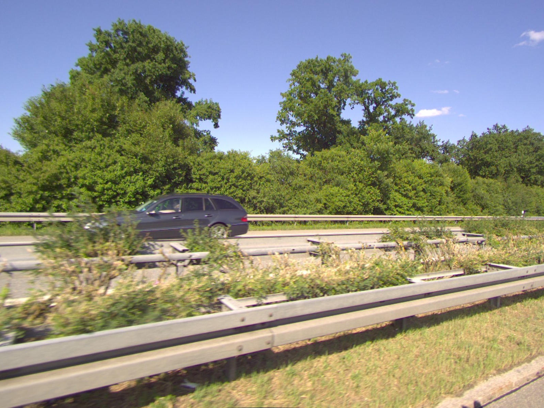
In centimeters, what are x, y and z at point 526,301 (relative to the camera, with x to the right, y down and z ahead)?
(357, 132, 475)

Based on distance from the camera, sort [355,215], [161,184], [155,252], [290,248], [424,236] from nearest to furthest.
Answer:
[155,252], [290,248], [424,236], [161,184], [355,215]

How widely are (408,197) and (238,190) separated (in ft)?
50.5

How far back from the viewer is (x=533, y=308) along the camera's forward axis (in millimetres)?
4427

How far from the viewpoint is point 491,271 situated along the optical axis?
12.6ft

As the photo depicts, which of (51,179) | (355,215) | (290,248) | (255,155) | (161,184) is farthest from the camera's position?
(255,155)

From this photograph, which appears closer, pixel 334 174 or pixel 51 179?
pixel 51 179

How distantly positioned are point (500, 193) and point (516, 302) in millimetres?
39804

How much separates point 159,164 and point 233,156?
5.16 m

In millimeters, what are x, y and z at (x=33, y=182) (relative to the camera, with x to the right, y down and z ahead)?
(-10044, -858, 13916)

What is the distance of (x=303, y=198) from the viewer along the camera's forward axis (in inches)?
855

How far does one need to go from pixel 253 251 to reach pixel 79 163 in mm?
14844

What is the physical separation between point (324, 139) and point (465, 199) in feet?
74.8

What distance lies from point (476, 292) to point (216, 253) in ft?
9.50

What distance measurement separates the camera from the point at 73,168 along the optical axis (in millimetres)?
15312

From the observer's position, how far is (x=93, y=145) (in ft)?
53.6

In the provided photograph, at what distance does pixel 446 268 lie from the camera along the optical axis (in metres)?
4.27

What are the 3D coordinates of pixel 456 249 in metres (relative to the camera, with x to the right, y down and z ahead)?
(2.85, 0.68, 5.21)

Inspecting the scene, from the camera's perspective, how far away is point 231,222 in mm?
10160

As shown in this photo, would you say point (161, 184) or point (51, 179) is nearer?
point (51, 179)

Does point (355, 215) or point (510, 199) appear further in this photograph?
point (510, 199)

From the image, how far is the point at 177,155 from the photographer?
1721 centimetres

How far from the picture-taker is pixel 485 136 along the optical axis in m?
55.1
